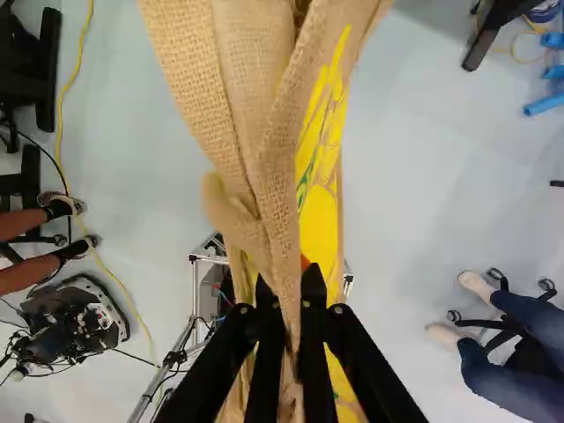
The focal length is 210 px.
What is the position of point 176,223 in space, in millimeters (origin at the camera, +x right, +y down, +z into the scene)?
(-680, 19, 1255)

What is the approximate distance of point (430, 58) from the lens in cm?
96.6

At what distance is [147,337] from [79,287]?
55.9 centimetres

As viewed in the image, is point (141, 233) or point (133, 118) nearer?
point (133, 118)

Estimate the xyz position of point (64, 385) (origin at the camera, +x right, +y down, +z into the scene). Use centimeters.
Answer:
(-195.1, 142.4, 171.3)

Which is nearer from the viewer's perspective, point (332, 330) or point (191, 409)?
point (191, 409)

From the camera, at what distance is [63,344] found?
125.3 cm

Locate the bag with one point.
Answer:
(255, 97)

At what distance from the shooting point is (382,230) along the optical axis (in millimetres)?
1239

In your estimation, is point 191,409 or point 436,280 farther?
point 436,280

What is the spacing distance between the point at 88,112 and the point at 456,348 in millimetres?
2717

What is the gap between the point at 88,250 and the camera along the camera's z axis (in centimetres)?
124.0

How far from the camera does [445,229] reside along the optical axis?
122.1cm

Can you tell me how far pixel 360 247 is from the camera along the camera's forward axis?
127.3cm

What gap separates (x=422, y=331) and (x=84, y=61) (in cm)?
253.0

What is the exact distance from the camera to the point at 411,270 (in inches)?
51.60

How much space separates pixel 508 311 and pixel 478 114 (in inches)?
39.19

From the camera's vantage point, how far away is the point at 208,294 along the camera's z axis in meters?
0.79
